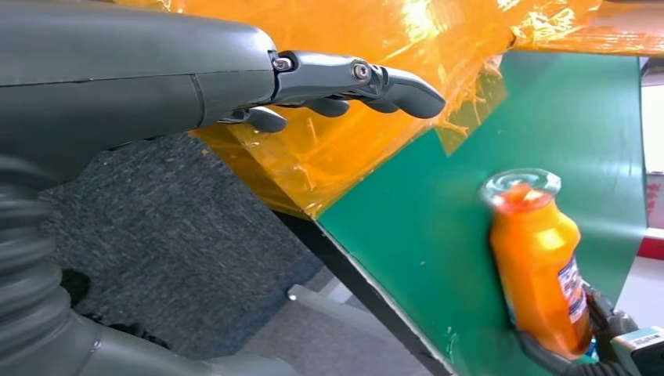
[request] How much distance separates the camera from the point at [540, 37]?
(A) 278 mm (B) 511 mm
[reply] A
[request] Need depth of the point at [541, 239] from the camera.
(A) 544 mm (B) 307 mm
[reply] B
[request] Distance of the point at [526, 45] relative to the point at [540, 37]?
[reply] 13 mm
